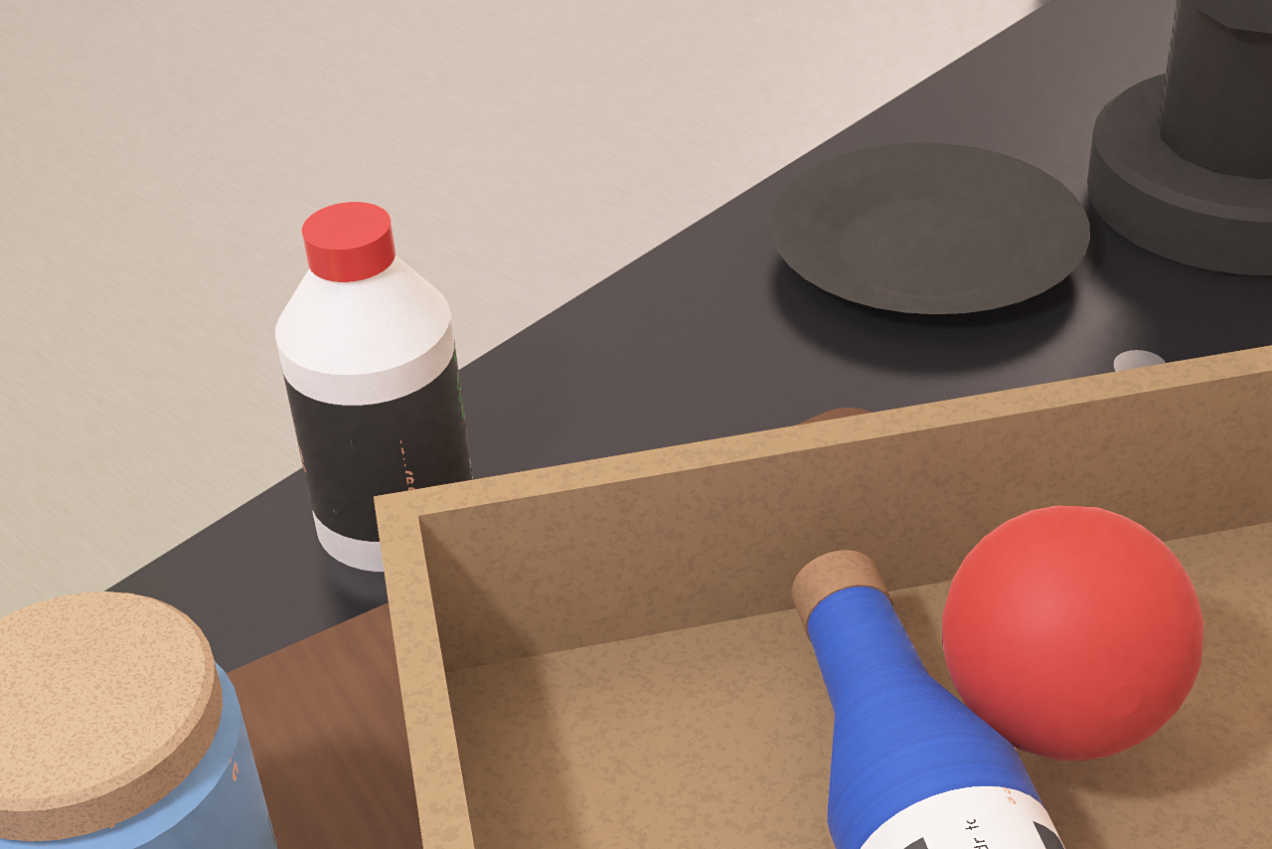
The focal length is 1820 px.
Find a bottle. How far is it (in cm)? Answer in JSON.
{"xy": [368, 379], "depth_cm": 61.5}
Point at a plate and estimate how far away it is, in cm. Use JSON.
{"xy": [929, 228], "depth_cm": 82.6}
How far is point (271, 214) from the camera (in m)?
2.42
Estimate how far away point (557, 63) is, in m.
2.72
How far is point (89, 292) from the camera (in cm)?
229.6
